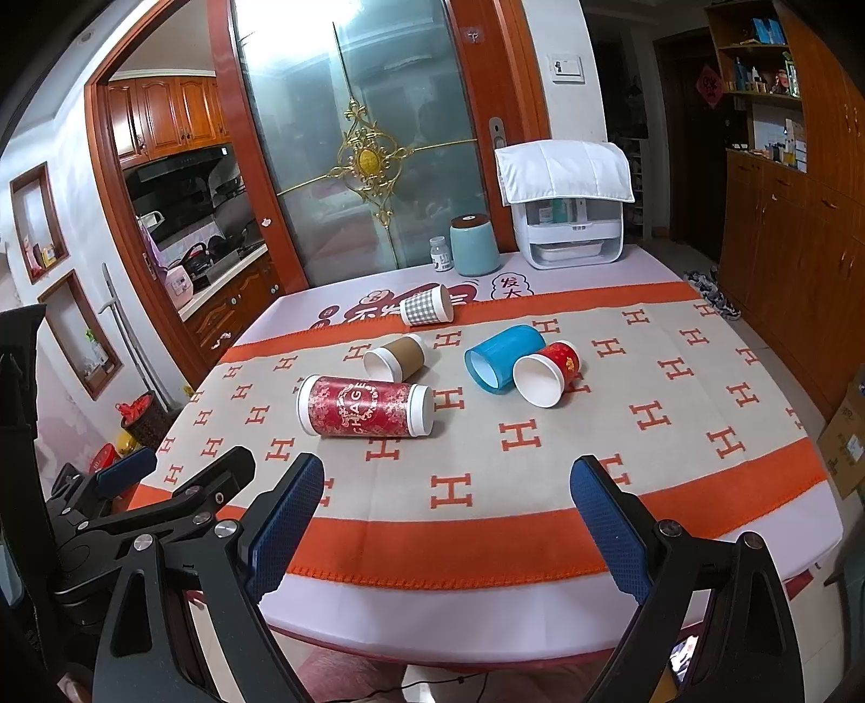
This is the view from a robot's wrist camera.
### Would sliding the blue cup at (491,362) rightward in the image start closing the horizontal gap to the tall red patterned cup at (331,406)?
no

### After turning this image a quarter turn clockwise, is the tall red patterned cup at (331,406) above or below the blue cup at (491,362)?
above

### Which would survive longer if the image were gradually cropped from the left: the brown paper cup at (398,359) or the small red cup at (541,374)?
the small red cup

### If you sort the small red cup at (541,374) and the brown paper cup at (398,359) by negative x ascending, which is at index 0, the brown paper cup at (398,359) or the small red cup at (541,374)?
the small red cup

